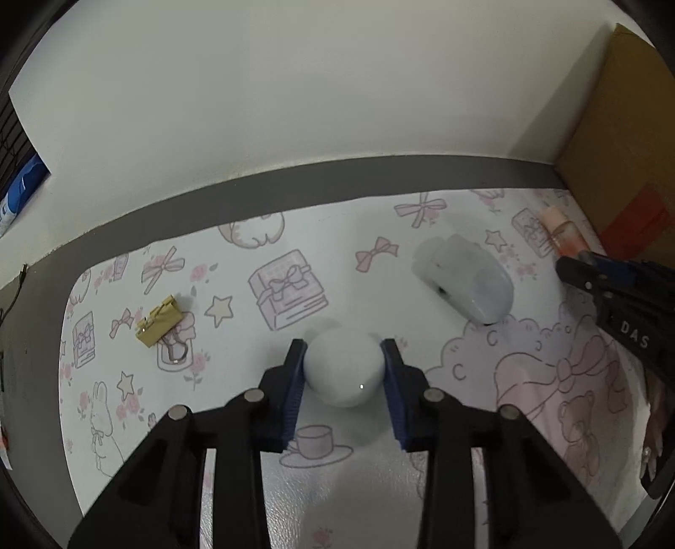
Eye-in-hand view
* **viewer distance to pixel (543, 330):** 13 cm.
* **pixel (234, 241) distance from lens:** 16 cm.
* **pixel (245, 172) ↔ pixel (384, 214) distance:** 11 cm.
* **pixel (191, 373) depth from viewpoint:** 12 cm.
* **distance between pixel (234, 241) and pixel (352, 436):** 13 cm.
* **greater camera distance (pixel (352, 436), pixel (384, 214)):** Pixel (384, 214).
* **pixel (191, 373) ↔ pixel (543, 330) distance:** 21 cm.
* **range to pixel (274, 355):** 12 cm.
